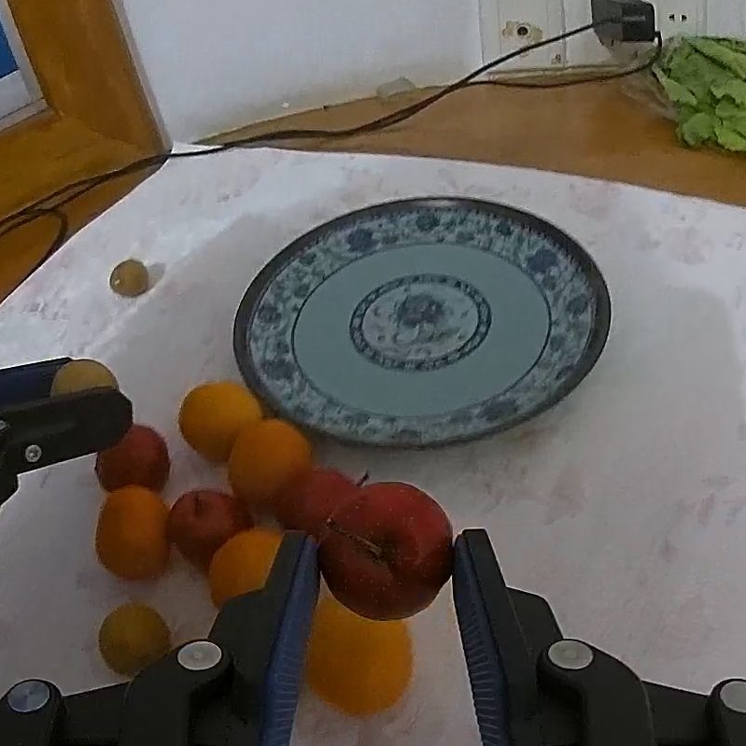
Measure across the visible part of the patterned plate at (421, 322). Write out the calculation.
True size ≈ 17.3 cm
Edges: (234, 328), (609, 317)
Apparent size = √((609 - 234)² + (328 - 317)²) = 375 px
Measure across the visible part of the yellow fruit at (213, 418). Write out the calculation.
True size ≈ 3.2 cm
Edges: (190, 445), (242, 387)
Apparent size = √((242 - 190)² + (445 - 387)²) = 78 px
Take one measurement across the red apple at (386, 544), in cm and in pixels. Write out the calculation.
True size ≈ 3.0 cm
Edges: (386, 482), (386, 620)
Apparent size = 620 - 482 = 138 px
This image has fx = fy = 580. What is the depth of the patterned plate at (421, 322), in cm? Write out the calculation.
Depth = focal length · true size / apparent size = 580 · 17.3 / 375 = 26.8 cm
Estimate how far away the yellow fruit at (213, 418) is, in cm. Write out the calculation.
Depth = focal length · true size / apparent size = 580 · 3.2 / 78 = 23.8 cm
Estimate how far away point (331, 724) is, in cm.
16.3
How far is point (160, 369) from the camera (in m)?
0.285
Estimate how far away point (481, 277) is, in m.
0.287
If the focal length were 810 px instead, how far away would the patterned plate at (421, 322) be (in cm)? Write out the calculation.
Depth = focal length · true size / apparent size = 810 · 17.3 / 375 = 37.4 cm
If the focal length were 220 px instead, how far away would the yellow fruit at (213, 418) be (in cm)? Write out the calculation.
Depth = focal length · true size / apparent size = 220 · 3.2 / 78 = 9.0 cm
